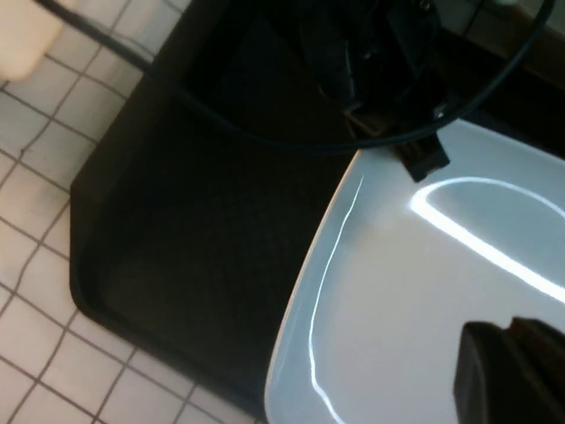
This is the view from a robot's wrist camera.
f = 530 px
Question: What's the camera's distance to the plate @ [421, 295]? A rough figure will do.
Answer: The camera is 37 centimetres from the plate @ [421, 295].

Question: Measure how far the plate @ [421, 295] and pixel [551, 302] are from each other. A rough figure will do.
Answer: Looks like 9 centimetres.

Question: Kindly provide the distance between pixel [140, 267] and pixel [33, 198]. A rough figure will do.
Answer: 9 centimetres

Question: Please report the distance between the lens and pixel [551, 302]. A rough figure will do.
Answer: 36 centimetres or so.

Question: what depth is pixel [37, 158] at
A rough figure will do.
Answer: About 40 centimetres.

